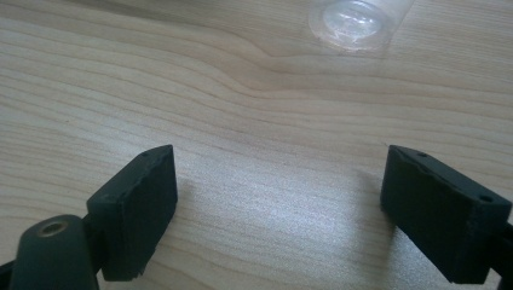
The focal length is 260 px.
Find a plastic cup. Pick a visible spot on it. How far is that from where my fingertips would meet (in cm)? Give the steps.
Where the fingertips would meet: pixel (276, 160), depth ≈ 11.2 cm
Plastic cup: pixel (357, 24), depth ≈ 15.0 cm
Forward = object depth - fingertip depth = 15.0 - 11.2 = 3.8 cm
Right of the fingertips ≈ 4.9 cm
Down from the fingertips ≈ -7.5 cm
Total distance = √(forward² + right² + down²) = √(3.8² + 4.9² + (-7.5)²) = 9.7 cm
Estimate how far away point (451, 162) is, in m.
0.110
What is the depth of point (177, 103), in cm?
12.5
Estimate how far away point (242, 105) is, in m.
0.125
